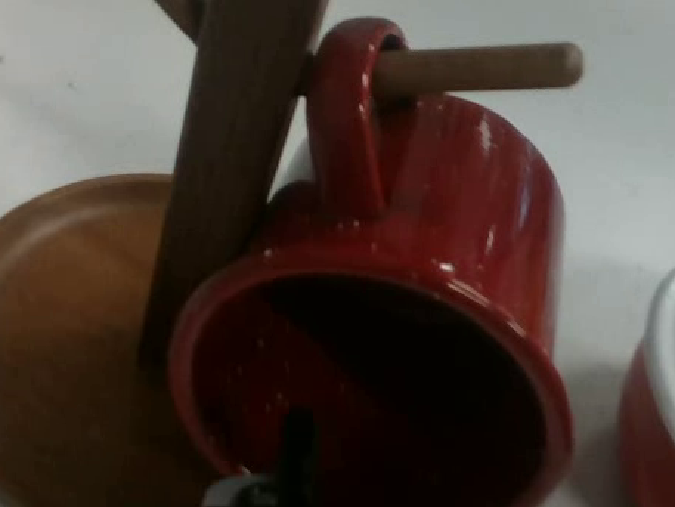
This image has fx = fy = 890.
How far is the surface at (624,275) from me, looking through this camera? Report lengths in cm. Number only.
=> 42.4
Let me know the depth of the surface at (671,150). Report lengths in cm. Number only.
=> 50.3
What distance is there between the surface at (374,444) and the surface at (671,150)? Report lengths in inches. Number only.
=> 12.4
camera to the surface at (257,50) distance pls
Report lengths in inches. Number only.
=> 8.0
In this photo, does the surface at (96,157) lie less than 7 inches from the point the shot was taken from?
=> No.
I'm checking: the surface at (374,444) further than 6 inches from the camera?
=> Yes.
